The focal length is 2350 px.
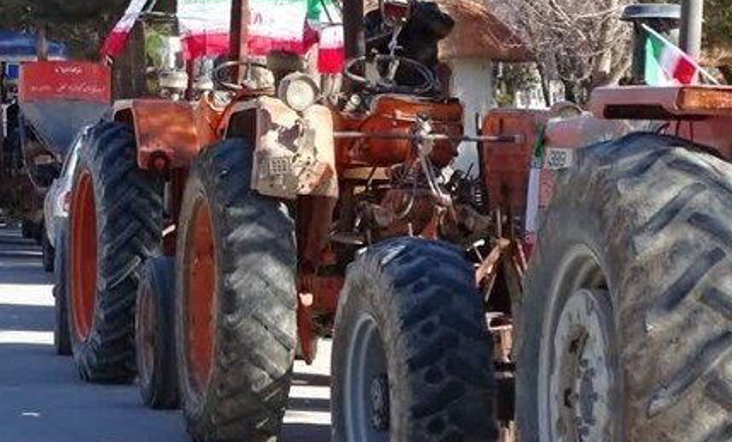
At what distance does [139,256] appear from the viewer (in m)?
13.8

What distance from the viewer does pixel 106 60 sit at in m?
18.8

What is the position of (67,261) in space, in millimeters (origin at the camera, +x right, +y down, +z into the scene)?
(-1935, 265, 15260)

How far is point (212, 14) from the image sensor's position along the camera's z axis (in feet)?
56.7

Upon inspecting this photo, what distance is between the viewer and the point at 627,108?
6.94 meters

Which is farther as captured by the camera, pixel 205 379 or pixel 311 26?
pixel 311 26

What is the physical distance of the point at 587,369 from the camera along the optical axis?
21.0 ft

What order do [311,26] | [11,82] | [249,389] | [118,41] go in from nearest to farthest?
[249,389] < [311,26] < [118,41] < [11,82]

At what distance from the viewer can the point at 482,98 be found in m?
45.9

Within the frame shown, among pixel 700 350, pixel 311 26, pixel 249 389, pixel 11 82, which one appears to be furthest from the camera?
pixel 11 82

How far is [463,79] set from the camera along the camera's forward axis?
4773cm

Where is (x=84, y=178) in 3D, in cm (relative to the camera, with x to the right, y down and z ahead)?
(-183, -28, 1531)

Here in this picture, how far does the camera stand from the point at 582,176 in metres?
6.33

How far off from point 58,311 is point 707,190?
410 inches

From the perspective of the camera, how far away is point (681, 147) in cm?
622

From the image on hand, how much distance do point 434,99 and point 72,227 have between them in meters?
4.22

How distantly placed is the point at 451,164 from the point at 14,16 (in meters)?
36.1

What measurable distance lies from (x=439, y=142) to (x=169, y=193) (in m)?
3.08

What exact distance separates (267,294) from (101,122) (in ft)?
15.0

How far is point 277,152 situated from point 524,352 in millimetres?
4242

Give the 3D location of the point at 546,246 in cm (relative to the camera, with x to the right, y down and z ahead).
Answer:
(51, 7, 665)

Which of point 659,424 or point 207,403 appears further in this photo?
point 207,403

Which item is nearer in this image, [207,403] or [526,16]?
[207,403]
